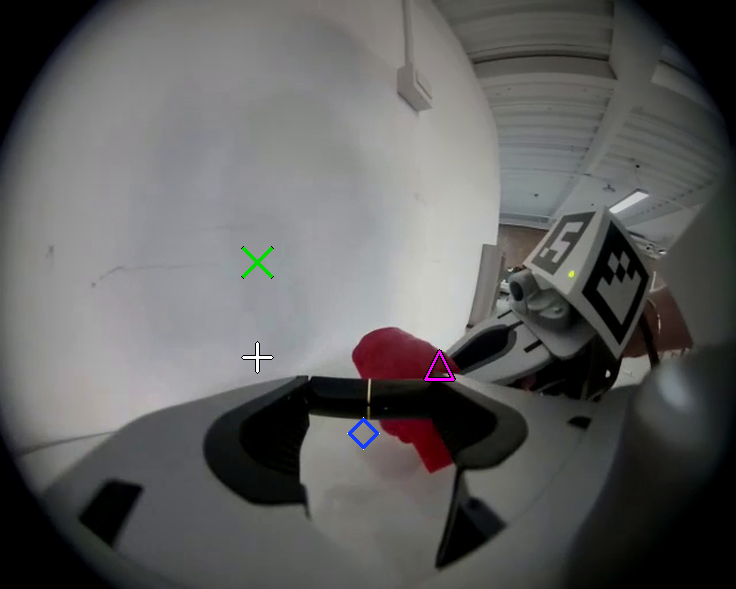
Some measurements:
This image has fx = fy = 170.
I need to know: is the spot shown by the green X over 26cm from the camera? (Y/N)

N

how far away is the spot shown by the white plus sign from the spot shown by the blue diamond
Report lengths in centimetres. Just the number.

26

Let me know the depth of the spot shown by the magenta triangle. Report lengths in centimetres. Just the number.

13

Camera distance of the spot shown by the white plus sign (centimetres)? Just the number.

20

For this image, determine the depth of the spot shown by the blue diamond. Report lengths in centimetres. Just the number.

30

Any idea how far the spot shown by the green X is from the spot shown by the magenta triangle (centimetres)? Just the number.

21

